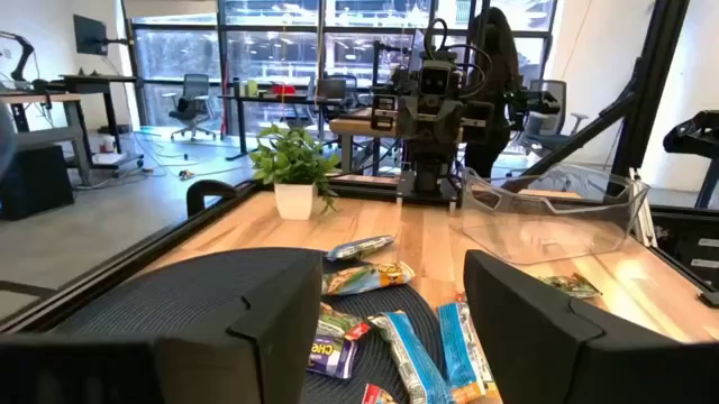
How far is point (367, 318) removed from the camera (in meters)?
0.373

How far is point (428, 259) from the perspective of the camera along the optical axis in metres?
0.529

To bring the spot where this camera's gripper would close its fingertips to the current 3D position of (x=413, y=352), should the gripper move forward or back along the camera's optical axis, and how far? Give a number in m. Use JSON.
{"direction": "forward", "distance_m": 0.217}

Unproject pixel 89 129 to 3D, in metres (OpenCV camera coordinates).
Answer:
(-3.044, -0.851, 4.017)

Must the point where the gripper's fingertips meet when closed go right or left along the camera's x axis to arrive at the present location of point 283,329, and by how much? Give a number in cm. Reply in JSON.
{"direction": "left", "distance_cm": 2.5}

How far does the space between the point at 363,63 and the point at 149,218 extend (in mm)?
2837

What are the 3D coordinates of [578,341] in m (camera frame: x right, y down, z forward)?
(0.035, 0.022, 0.058)

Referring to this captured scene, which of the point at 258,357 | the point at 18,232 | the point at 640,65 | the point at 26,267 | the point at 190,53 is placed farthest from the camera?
the point at 190,53

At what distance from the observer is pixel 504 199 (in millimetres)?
537

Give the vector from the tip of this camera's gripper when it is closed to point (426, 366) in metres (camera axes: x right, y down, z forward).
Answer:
(0.046, 0.120, 0.204)

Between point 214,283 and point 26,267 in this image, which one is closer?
point 214,283

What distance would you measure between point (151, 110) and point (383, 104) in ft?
17.050

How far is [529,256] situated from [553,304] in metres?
0.520

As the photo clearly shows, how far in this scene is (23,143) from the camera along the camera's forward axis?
110.96 inches

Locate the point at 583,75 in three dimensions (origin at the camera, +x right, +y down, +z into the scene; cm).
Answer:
(237.5, -139.5, 386.0)

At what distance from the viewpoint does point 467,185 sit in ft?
1.928

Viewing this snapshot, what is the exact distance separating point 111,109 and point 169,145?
0.813 meters

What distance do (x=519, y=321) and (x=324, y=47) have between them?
4660mm

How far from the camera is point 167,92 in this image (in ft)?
15.446

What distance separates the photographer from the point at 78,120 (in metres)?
3.328

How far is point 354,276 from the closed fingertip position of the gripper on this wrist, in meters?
0.334

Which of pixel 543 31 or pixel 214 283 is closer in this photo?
pixel 214 283

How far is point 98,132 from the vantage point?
4.129 metres

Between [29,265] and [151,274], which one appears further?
[29,265]

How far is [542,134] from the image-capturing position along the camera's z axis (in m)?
3.554

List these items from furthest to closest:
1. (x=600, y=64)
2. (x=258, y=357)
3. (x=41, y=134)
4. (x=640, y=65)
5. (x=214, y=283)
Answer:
(x=600, y=64), (x=41, y=134), (x=640, y=65), (x=214, y=283), (x=258, y=357)

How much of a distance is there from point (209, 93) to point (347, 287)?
16.081ft
